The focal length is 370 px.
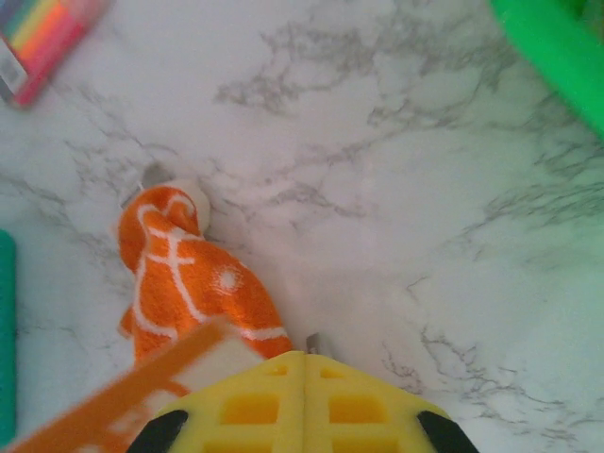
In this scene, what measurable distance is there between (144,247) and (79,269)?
0.350 ft

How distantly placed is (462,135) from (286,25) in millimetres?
142

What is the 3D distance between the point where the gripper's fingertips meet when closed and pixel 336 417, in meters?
0.022

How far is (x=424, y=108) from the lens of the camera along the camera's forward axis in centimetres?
22.2

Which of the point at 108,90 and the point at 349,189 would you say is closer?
the point at 349,189

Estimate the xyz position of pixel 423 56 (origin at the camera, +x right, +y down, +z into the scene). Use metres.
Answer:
(0.074, -0.105, 0.224)

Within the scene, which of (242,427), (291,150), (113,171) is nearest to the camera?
(242,427)

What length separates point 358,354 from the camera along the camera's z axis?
0.745ft

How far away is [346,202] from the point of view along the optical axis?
23.5 centimetres

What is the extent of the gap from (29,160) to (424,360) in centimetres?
37.1

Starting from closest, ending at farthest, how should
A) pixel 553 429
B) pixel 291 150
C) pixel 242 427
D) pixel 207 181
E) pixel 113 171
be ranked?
pixel 242 427
pixel 553 429
pixel 291 150
pixel 207 181
pixel 113 171

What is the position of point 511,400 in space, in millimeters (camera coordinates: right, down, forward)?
(112, 92, 198)

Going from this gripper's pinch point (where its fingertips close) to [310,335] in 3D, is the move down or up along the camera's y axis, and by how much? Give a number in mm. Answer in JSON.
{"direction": "down", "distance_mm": 32}

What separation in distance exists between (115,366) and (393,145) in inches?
10.46

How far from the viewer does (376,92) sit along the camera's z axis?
0.762ft

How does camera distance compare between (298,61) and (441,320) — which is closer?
(441,320)

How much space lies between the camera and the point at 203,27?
281 mm

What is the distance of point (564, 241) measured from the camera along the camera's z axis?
0.635 feet

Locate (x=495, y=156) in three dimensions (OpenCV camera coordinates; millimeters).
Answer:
(109, -41, 207)

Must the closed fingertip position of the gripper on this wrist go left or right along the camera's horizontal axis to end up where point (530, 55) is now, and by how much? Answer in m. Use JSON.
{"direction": "right", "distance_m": 0.075}

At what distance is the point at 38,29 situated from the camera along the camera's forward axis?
0.317m

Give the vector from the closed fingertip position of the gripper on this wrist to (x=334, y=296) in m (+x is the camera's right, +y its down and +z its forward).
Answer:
(0.020, 0.006, 0.141)

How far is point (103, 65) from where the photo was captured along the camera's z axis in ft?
1.030

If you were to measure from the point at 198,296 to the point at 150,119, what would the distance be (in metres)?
0.155

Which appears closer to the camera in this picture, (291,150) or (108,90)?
(291,150)

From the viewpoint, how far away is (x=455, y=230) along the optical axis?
212mm

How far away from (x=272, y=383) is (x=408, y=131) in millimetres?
189
